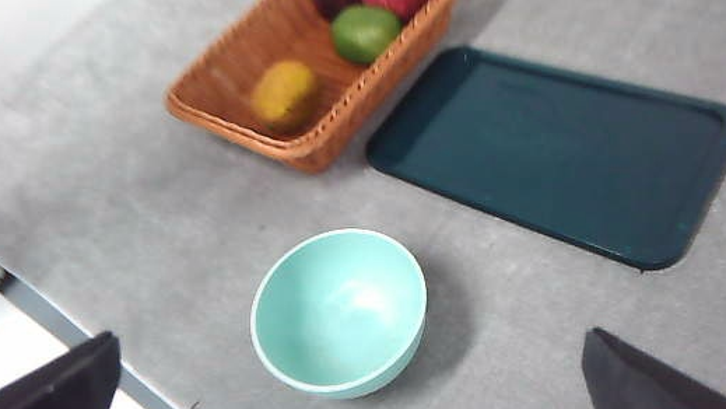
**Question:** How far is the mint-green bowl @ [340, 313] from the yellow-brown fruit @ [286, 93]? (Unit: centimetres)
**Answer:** The distance is about 21.6 centimetres.

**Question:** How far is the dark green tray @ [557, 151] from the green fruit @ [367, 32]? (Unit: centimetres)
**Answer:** The distance is about 20.7 centimetres.

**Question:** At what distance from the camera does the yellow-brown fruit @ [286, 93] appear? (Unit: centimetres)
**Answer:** Its depth is about 57.0 centimetres.

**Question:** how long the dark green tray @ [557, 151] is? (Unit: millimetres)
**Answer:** About 272 millimetres.

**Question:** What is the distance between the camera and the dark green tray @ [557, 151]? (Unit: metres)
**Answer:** The camera is 0.512 metres from the dark green tray @ [557, 151].

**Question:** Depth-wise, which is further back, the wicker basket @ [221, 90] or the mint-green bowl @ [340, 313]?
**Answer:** The wicker basket, I'd say.

